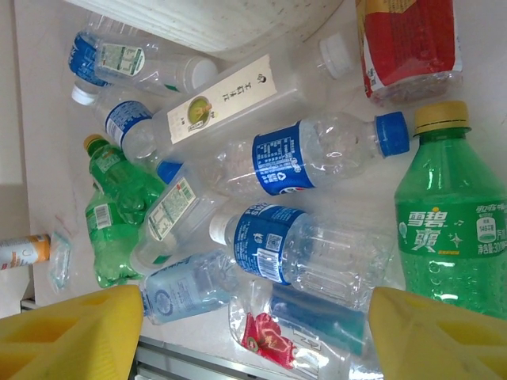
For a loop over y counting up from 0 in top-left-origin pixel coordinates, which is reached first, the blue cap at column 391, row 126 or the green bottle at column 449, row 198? the blue cap
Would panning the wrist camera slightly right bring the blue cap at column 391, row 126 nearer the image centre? yes
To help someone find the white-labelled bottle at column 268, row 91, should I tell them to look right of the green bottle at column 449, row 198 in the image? no
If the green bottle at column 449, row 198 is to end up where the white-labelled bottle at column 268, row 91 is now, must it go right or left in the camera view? left
